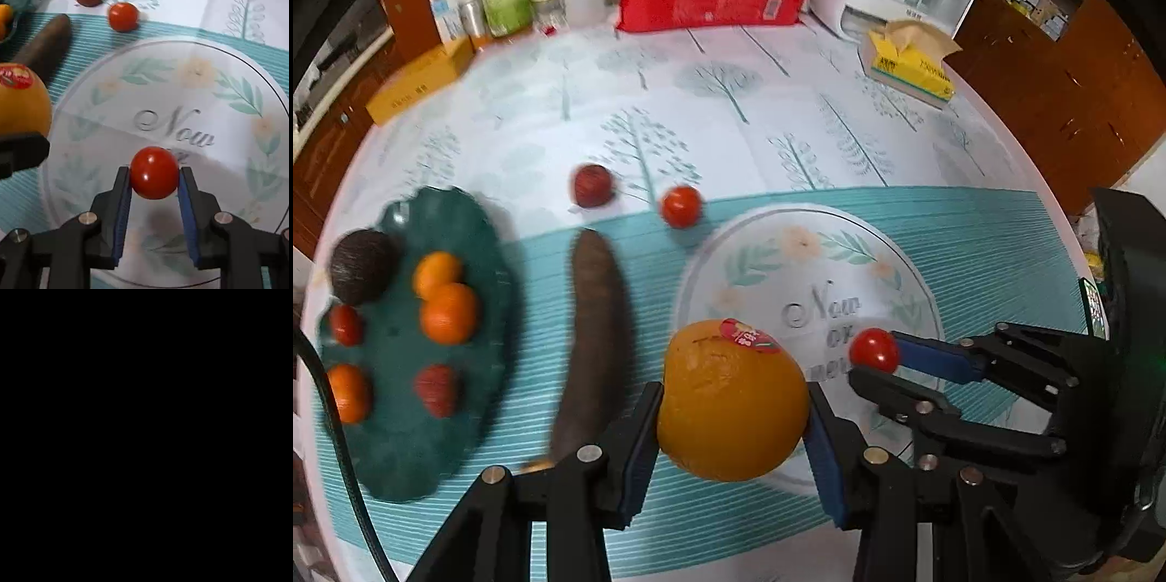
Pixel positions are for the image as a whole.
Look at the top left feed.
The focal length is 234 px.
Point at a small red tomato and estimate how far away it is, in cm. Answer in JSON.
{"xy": [154, 173], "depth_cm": 10.7}
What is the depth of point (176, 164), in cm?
11.5
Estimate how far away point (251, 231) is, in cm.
6.8
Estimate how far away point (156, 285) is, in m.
0.120
